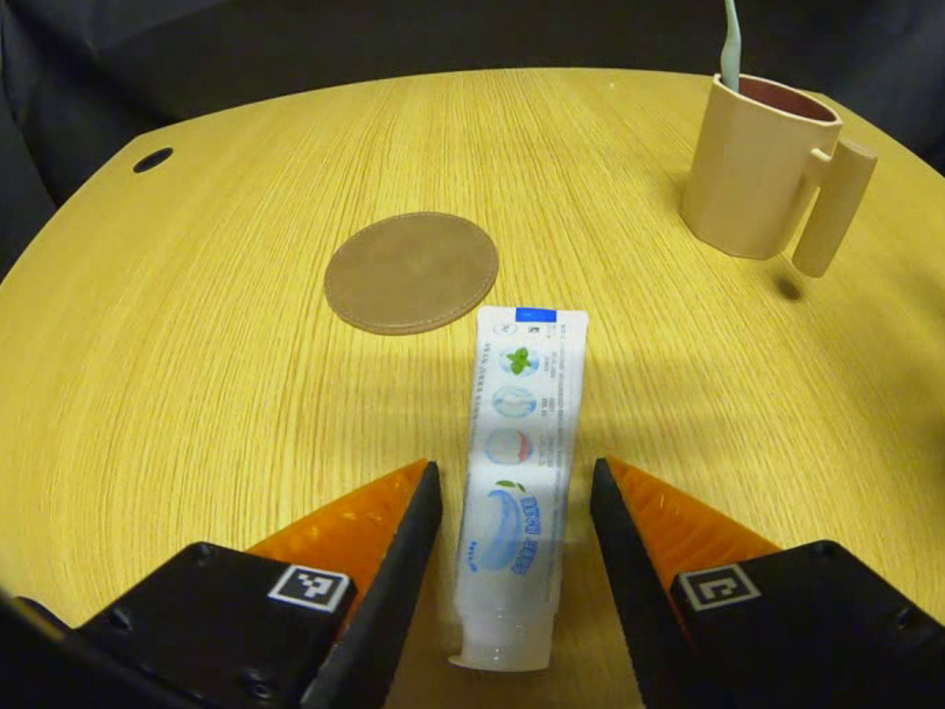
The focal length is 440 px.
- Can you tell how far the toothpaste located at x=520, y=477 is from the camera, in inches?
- 5.2 in
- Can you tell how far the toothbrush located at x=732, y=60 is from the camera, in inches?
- 7.0 in
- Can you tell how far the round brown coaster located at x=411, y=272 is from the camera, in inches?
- 8.8 in
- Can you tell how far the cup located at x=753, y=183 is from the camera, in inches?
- 7.5 in
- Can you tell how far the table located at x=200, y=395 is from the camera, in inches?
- 6.5 in
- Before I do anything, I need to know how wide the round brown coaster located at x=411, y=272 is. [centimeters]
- 9.6 cm
